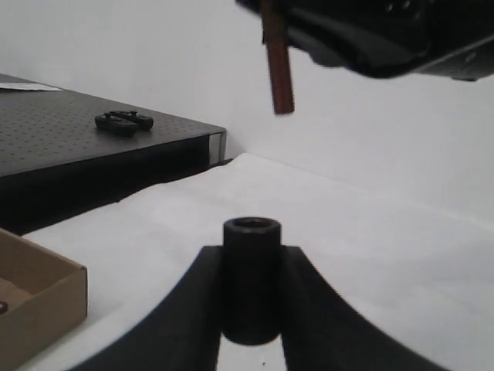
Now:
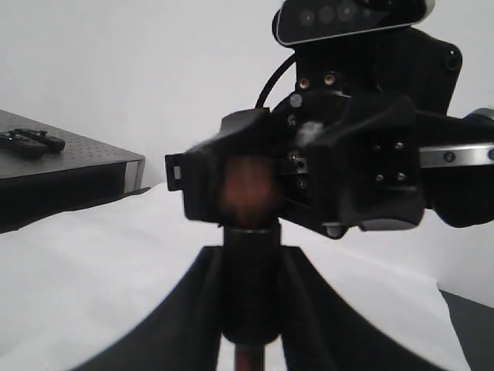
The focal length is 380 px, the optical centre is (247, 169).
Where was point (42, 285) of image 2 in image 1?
[142, 248]
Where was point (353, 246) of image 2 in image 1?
[454, 208]
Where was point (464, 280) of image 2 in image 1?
out of view
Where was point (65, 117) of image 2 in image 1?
[152, 97]
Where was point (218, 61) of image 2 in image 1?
hidden
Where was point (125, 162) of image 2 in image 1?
[208, 135]
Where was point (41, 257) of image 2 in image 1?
[139, 224]
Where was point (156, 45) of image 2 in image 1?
[228, 14]
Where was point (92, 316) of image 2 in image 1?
hidden
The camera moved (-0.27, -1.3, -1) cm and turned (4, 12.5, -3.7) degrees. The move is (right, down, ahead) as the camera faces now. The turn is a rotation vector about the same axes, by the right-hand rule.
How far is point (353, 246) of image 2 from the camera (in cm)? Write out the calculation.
Match in image 1: (454, 208)
Lens distortion: small
With the camera's turn undone = (454, 208) rotated by (-4, -12.5, 3.7) degrees = (355, 240)
Shift in y = 240 − 246 = -6 px, too small to triangulate
Depth ≈ 73.2 cm
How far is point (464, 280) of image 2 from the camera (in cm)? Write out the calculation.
Match in image 1: out of view, so can't triangulate
Depth ≈ 68.1 cm
